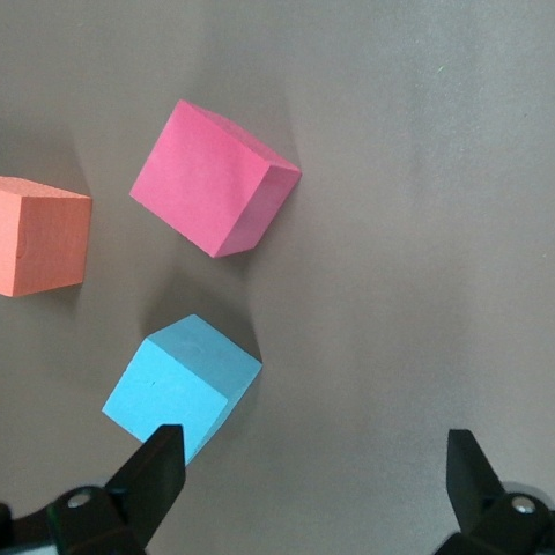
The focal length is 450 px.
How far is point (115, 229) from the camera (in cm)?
31.3
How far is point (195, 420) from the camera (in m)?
0.26
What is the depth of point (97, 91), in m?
0.30
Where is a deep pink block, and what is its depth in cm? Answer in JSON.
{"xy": [215, 176], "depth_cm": 23.3}
